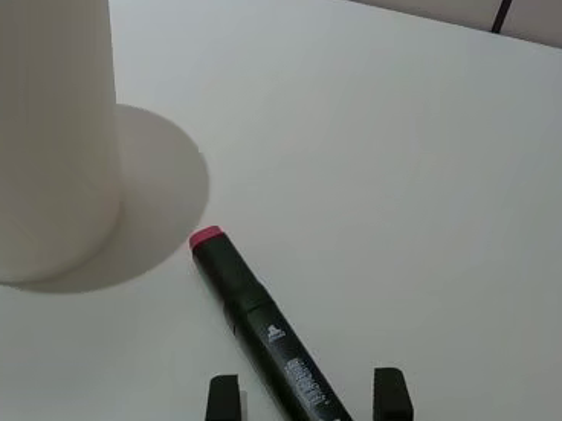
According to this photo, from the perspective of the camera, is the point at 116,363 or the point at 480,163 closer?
the point at 116,363

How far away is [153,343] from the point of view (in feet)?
0.65

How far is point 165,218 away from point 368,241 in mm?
77

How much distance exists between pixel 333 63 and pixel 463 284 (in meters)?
0.13

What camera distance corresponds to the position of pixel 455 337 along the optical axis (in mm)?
202

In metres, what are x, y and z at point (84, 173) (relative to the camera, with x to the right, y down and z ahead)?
(-0.058, -0.011, 0.179)

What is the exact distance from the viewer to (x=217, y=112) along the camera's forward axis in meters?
0.27

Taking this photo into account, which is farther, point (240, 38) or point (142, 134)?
point (240, 38)

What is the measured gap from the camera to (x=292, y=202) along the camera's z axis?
0.23 meters

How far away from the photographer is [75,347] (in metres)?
0.20

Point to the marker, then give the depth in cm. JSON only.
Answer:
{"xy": [281, 356], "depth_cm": 17.9}

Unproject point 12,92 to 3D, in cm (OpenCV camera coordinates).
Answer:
(-6.1, -2.7, 13.7)

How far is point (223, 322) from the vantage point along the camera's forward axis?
202mm

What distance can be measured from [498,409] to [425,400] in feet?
0.08

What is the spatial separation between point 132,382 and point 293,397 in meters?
0.05

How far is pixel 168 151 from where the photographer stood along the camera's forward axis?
0.820 feet

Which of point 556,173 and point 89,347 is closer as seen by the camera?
point 89,347

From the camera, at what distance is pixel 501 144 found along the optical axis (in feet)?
0.85
